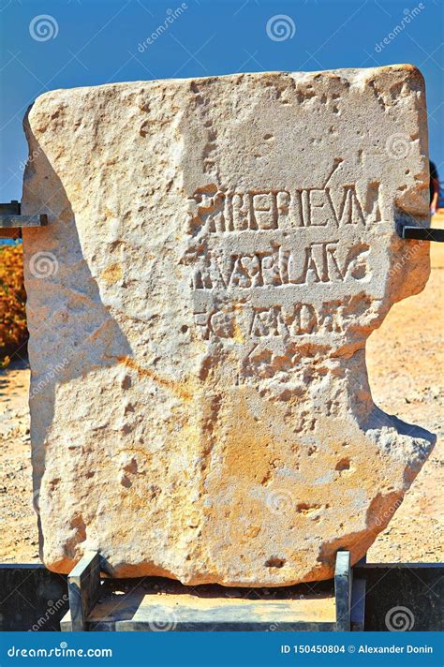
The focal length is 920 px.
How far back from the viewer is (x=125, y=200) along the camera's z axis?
3824 millimetres

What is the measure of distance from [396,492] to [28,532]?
9.83ft

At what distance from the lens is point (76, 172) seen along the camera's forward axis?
12.7ft

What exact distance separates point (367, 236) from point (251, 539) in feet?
4.37

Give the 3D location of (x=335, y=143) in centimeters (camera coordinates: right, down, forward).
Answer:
(45, -76, 365)

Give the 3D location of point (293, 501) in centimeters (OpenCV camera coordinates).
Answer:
(30, 69, 377)

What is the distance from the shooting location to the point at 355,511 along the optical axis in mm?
3744

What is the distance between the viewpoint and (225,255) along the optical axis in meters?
3.75

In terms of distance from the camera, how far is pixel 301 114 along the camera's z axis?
367 centimetres

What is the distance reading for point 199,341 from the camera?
3.78m

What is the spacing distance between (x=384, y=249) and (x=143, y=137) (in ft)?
3.59

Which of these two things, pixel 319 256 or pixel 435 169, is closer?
pixel 319 256

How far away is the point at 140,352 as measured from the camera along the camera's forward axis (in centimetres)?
385

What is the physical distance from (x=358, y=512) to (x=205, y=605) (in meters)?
0.74

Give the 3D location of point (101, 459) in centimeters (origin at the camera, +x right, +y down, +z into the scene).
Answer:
(-51, 54, 391)

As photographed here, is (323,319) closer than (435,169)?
Yes

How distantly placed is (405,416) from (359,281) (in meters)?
4.25

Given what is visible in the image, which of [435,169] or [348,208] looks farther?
[435,169]

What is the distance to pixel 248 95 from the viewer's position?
3.70 metres

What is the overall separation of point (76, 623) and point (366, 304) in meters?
1.72

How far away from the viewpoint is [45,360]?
3.96 metres
